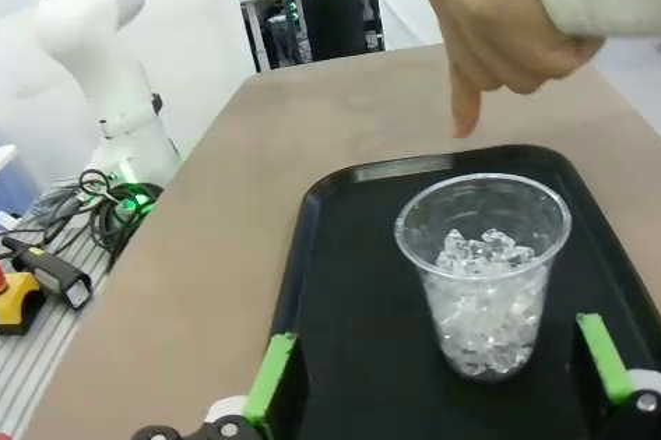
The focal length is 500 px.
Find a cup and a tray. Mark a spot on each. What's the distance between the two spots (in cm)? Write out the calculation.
Cup: at (485, 303), depth ≈ 25.1 cm
Tray: at (391, 418), depth ≈ 27.9 cm
Gap across the image ≈ 9.4 cm
Depth gap = 27.9 - 25.1 = 2.8 cm
Straight-line distance = √(gap across the image² + depth gap²) = √(9.4² + 2.8²) = 9.8 cm
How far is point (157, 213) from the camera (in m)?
0.527
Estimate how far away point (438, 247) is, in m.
0.293
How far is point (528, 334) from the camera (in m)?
0.276
